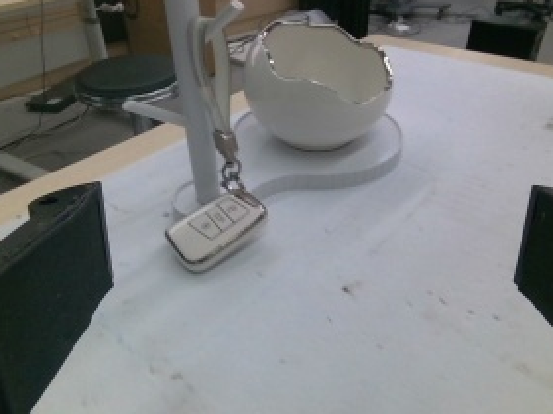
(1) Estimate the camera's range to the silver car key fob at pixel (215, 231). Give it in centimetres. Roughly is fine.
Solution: 30 centimetres
